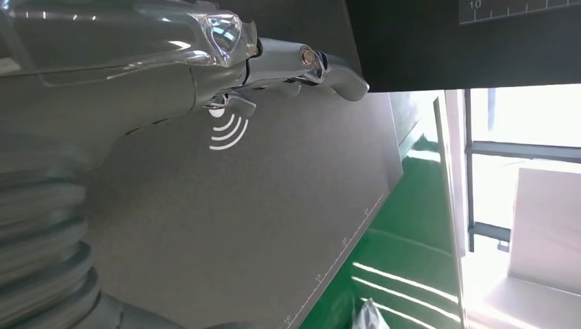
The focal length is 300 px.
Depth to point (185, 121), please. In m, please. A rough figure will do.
Approximately 0.18 meters.
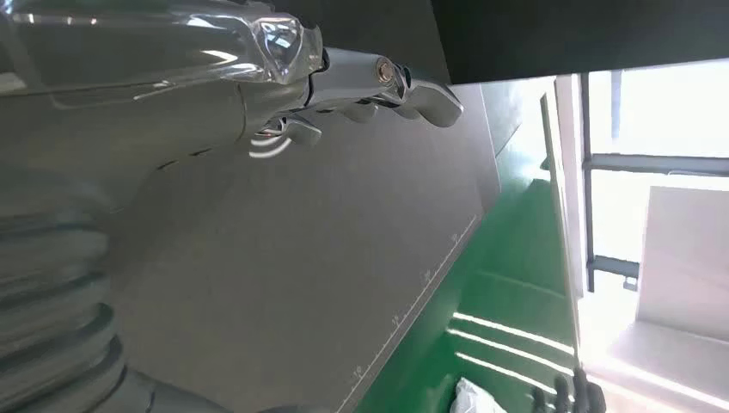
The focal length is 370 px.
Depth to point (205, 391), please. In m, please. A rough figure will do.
Approximately 0.19 meters.
